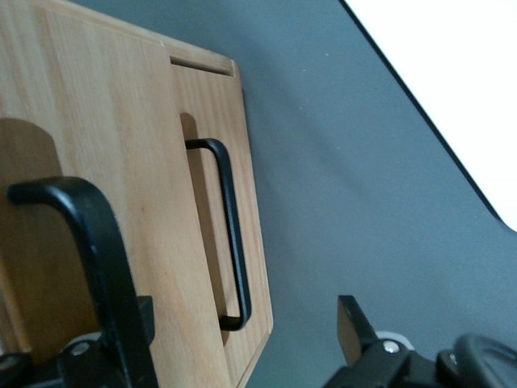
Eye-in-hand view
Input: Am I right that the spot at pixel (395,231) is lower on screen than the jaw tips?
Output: No.
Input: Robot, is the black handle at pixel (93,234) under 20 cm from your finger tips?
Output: Yes.
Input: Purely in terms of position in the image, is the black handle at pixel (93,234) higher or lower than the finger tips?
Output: Higher.
